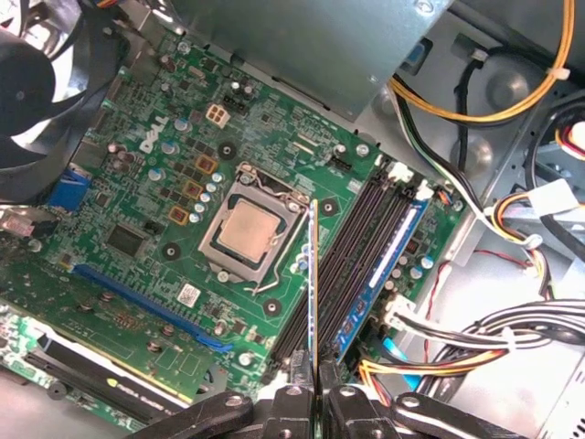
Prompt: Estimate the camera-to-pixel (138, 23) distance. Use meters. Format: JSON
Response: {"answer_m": 0.203}

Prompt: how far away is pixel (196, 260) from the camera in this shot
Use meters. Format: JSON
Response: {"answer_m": 0.237}

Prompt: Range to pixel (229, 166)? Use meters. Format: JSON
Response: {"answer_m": 0.235}

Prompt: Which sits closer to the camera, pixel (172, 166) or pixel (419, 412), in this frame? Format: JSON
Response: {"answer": "pixel (419, 412)"}

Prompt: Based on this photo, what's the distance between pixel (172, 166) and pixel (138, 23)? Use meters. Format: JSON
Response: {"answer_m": 0.083}

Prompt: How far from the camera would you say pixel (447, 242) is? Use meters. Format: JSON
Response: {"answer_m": 0.252}

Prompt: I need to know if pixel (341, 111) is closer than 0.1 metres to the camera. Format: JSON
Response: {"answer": false}

